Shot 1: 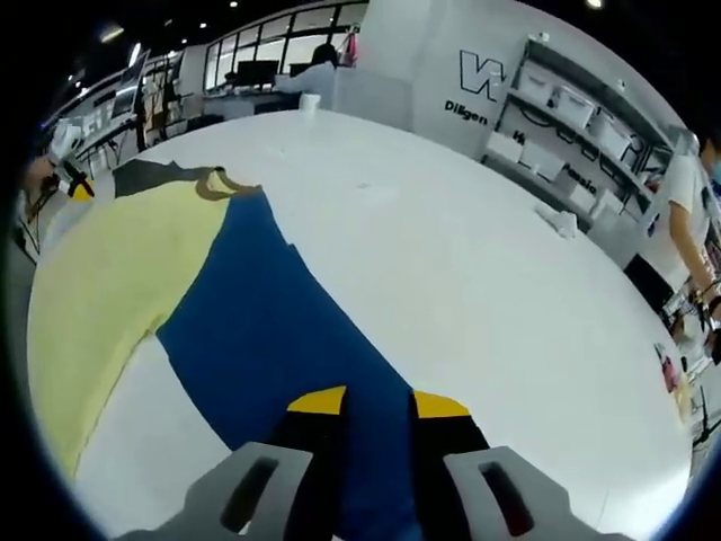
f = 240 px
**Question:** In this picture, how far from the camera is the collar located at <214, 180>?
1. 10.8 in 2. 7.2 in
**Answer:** 1

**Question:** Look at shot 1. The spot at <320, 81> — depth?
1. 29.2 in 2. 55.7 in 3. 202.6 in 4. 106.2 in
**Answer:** 2

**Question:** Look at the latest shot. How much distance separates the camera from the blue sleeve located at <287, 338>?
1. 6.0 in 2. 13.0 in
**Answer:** 1

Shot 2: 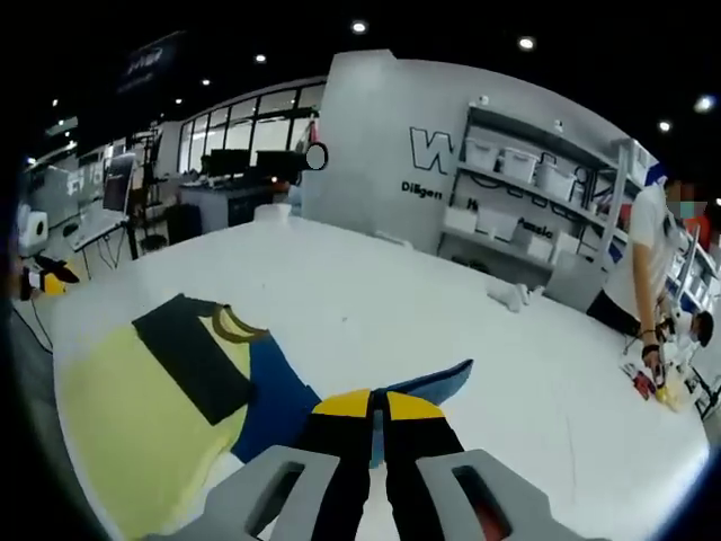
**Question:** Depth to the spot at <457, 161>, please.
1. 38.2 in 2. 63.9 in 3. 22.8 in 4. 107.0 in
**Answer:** 2

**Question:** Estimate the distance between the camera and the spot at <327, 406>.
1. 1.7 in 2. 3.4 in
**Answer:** 2

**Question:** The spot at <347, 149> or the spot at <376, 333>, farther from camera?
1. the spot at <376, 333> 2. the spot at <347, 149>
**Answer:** 2

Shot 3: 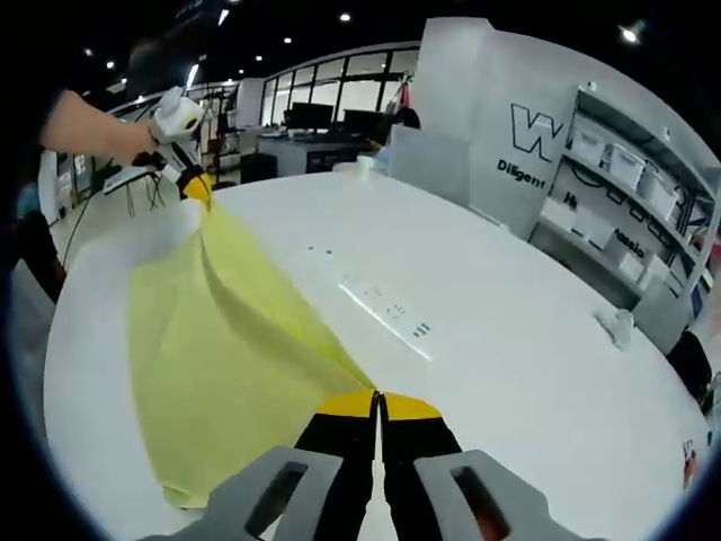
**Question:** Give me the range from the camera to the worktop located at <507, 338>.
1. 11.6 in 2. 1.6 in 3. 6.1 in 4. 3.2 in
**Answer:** 1

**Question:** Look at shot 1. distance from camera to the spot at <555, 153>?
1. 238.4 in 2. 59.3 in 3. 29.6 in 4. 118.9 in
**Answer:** 2

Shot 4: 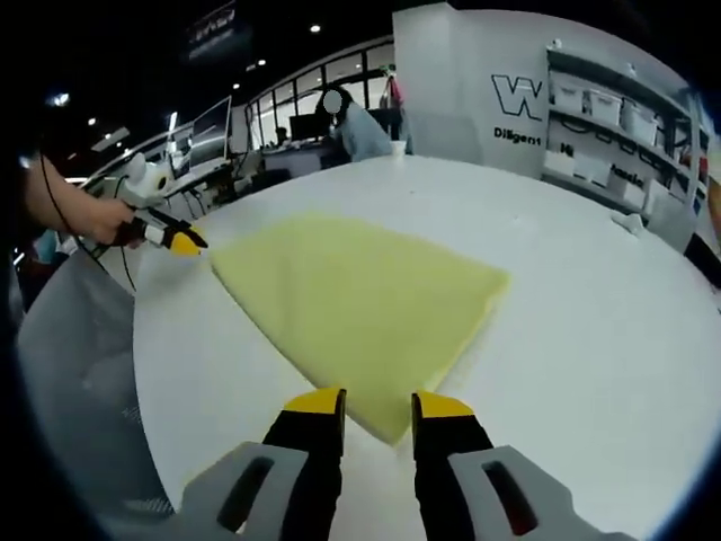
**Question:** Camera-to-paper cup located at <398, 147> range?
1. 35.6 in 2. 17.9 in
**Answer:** 1

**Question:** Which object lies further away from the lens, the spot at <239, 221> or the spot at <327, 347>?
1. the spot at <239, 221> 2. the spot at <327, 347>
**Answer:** 1

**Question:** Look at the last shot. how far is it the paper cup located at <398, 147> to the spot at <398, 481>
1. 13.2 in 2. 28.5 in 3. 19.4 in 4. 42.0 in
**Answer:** 4

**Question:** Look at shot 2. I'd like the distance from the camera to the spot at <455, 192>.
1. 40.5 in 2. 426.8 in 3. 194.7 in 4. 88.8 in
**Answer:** 4

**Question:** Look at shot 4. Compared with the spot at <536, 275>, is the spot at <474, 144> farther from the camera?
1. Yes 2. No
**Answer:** 1

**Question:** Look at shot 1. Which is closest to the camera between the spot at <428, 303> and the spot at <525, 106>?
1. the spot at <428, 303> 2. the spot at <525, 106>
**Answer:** 1

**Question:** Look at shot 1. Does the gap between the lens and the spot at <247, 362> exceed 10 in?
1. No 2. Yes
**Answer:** 1

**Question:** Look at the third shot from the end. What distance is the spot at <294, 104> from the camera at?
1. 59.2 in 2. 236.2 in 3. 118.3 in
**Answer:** 3

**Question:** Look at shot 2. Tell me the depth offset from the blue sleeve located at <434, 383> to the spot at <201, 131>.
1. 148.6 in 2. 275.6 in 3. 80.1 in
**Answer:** 1

